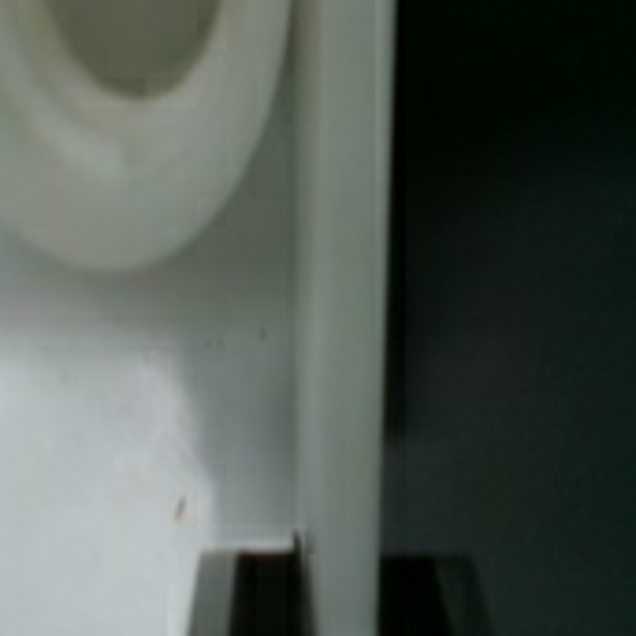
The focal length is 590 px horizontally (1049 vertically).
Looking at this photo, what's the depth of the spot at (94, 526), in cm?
Roughly 11.3 centimeters
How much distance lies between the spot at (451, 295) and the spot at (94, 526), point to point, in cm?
Roughly 7.3 centimeters
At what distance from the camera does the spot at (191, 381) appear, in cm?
Roughly 10.9 centimeters
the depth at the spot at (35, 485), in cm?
Roughly 11.0 centimeters
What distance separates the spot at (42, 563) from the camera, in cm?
Roughly 11.4 centimeters
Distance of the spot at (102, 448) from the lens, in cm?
Roughly 11.0 centimeters
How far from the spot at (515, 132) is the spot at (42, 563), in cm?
Roughly 9.9 centimeters
